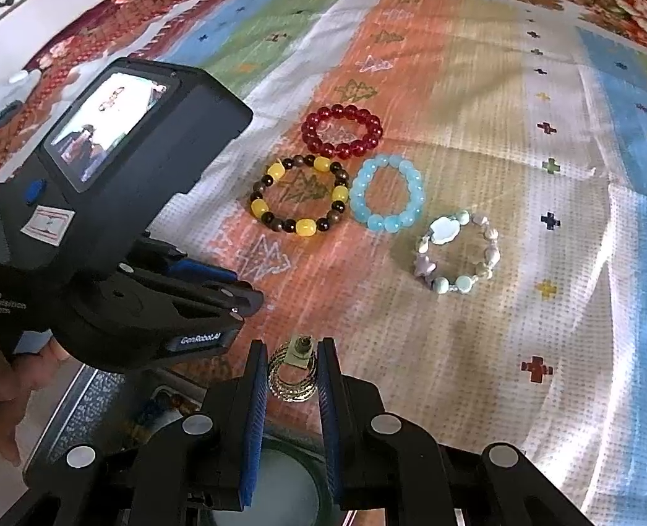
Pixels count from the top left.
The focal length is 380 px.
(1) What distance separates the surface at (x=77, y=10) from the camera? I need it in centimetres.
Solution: 67.0 centimetres
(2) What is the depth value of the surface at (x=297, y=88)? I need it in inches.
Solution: 14.4 inches
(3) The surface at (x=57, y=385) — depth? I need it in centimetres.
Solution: 20.8 centimetres
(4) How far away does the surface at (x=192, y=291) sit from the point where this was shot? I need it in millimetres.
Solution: 156 millimetres
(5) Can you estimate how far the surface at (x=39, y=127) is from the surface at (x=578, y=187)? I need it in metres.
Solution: 0.673 metres
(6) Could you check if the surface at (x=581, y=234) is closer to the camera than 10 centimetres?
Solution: no
